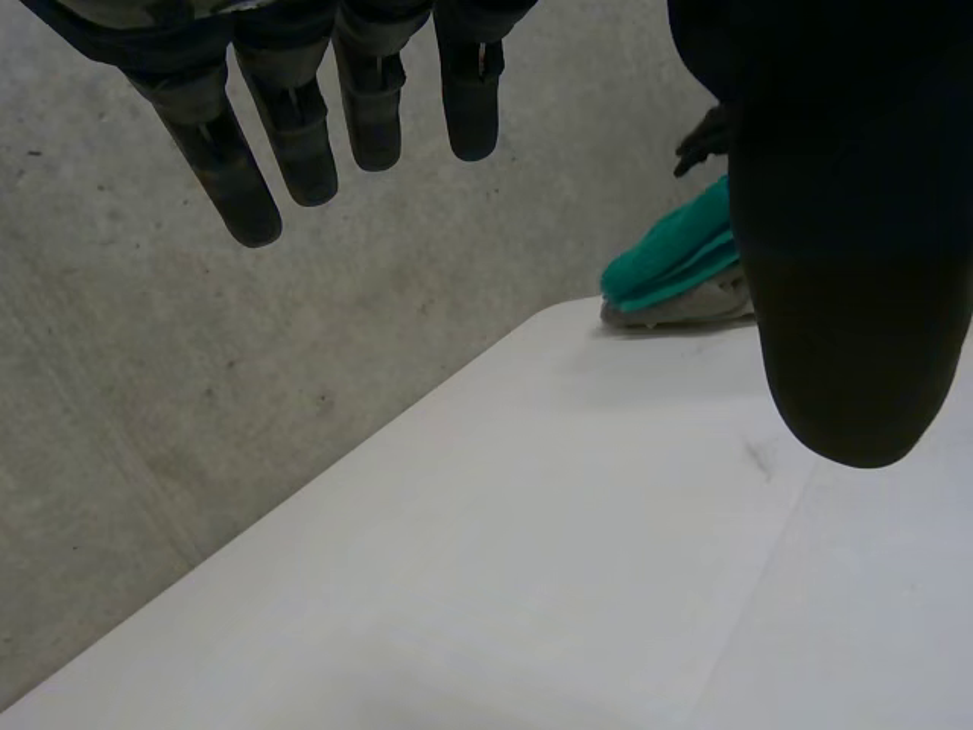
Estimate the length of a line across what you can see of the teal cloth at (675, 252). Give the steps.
Physical size ≈ 7.7 cm
Edge pixels: (656, 224), (697, 284)
Size in the image = √((697 - 656)² + (284 - 224)²) = 73 px
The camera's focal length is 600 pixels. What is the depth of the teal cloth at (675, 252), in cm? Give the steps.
Depth = focal length × physical size / size in the image = 600 × 7.7 / 73 = 63.3 cm
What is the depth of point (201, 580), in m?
0.592
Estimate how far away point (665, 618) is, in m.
0.311
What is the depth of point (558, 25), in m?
1.084
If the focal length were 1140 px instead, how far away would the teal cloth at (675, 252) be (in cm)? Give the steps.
Depth = focal length × physical size / size in the image = 1140 × 7.7 / 73 = 120.2 cm
